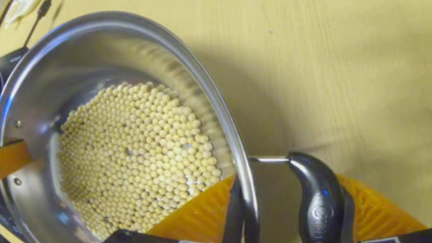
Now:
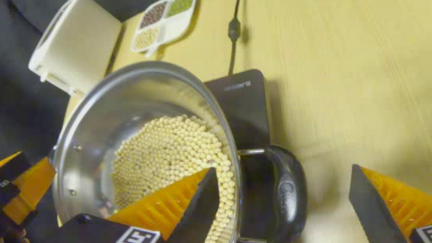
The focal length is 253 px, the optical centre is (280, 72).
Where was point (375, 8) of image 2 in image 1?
out of view
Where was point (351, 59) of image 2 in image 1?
hidden
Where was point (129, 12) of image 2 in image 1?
out of view
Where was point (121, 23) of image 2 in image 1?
out of view
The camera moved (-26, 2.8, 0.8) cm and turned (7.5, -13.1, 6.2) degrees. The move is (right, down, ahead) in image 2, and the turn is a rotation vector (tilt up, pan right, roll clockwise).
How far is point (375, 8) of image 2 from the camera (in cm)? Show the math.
Same point in image 1: out of view, so can't triangulate
Estimated depth ≈ 34.0 cm
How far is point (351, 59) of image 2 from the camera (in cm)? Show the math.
Same point in image 1: hidden, so can't triangulate
Estimated depth ≈ 30.7 cm
